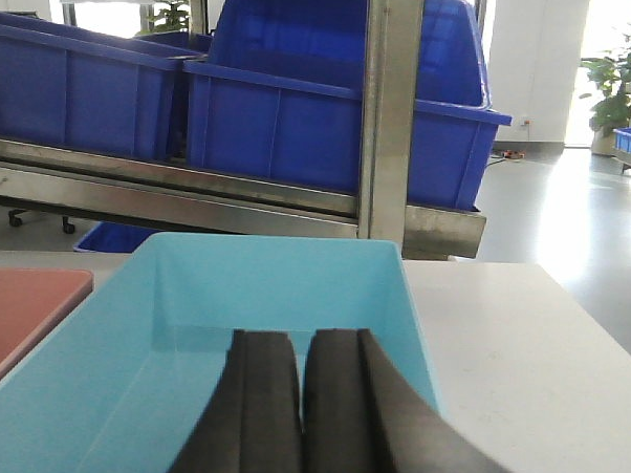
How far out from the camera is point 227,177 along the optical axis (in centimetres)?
73.3

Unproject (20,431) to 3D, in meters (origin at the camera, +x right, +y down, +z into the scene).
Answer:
(-0.168, 0.111, 0.296)

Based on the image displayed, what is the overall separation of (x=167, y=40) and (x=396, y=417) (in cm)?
111.4

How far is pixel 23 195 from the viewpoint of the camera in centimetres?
72.2

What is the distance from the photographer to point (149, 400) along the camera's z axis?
422 millimetres

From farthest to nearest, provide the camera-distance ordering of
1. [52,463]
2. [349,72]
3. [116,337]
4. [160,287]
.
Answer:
[349,72] → [160,287] → [116,337] → [52,463]

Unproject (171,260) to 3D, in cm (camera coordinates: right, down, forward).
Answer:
(-13.9, 2.3, 49.8)

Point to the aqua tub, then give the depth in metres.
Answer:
[278,285], 0.500 metres

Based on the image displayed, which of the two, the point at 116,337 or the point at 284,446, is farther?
the point at 116,337

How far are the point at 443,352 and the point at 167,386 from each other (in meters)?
0.260

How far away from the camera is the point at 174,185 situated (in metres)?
0.742

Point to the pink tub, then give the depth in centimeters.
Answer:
(25, 304), 40.9 centimeters

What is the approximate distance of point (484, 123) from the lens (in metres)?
0.688

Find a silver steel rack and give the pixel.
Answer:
(182, 194)

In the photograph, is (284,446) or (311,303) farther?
(311,303)

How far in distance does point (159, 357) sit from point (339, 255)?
19.0cm

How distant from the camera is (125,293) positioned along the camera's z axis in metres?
0.431

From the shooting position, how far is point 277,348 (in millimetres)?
102

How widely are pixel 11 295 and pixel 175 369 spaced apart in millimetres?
146

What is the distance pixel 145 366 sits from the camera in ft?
1.520
